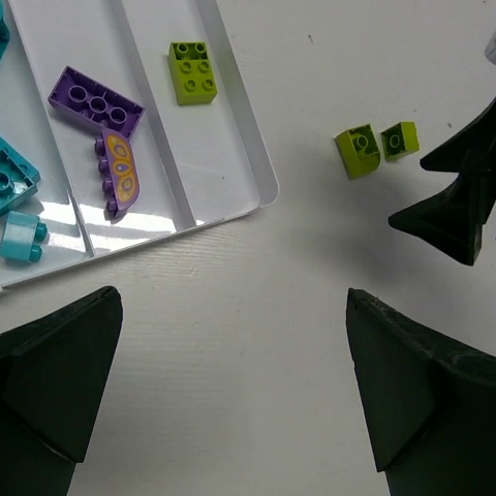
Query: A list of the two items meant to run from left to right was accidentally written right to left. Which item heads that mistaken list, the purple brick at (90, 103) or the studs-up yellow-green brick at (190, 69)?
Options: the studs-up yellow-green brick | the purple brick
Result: the studs-up yellow-green brick
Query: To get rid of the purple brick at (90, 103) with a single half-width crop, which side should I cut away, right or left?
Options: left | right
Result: left
